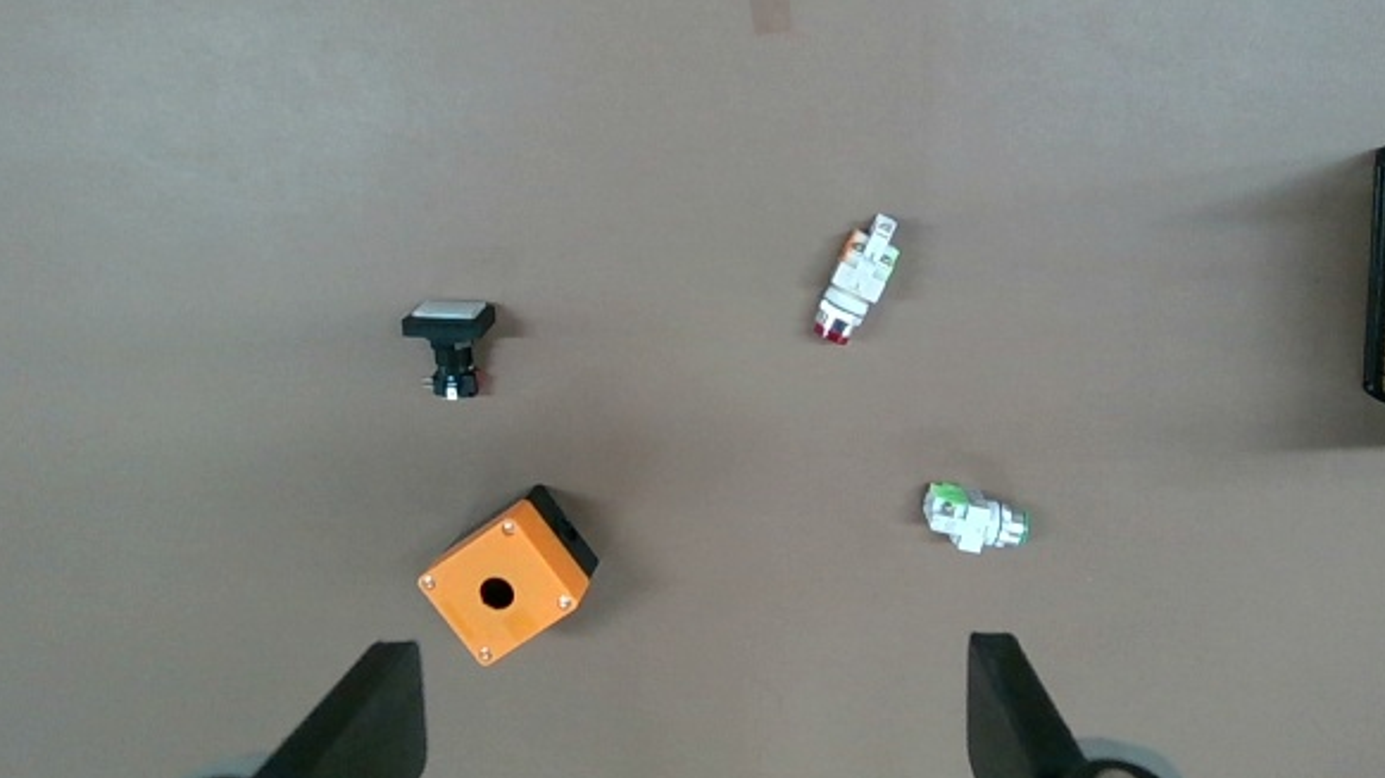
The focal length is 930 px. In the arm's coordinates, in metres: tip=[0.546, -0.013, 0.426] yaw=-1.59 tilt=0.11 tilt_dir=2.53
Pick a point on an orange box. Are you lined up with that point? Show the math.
Orange box: pixel (517, 574)
Where the gripper would land: (784, 287)
Gap right in the image ≈ -0.163 m
Gap up in the image ≈ -0.167 m
Image right, in the arm's axes = (cos(yaw), sin(yaw)) = (cos(-1.59), sin(-1.59)) = (-0.019, -1.000)
Image up, in the arm's axes = (-sin(yaw), cos(yaw)) = (1.000, -0.019)
Move = gap right · image right + gap up · image up = -0.163 · (-0.019, -1.000) + (-0.167) · (1.000, -0.019) = (-0.164, 0.166) m
New position = tip + move = (0.546, -0.013) + (-0.164, 0.166) = (0.382, 0.153) m
Length of the move = √((-0.164)² + 0.166²) = 0.233 m
Lined up (within 0.02 m)? 0.233 ≥ 0.02, so no
